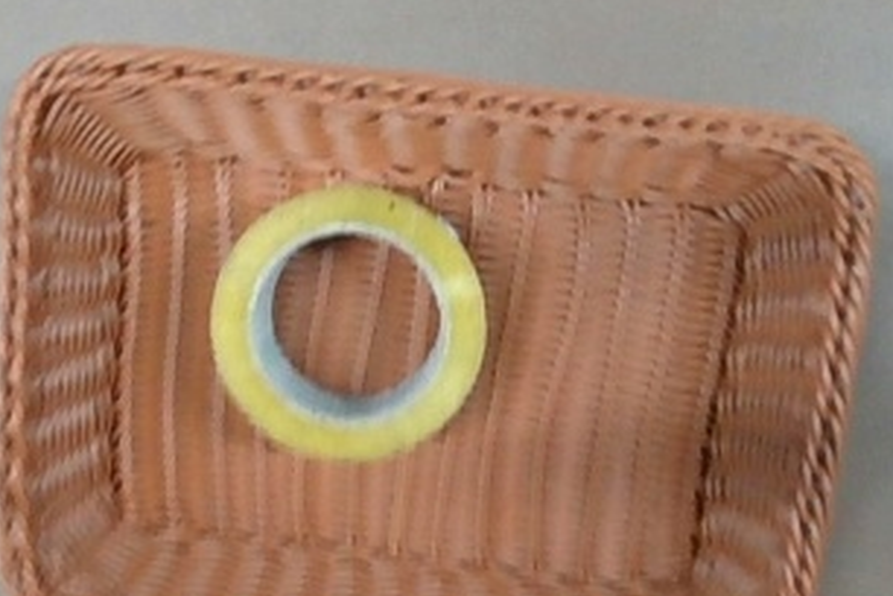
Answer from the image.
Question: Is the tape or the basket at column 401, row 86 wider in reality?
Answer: basket

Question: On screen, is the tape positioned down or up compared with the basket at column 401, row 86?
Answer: down

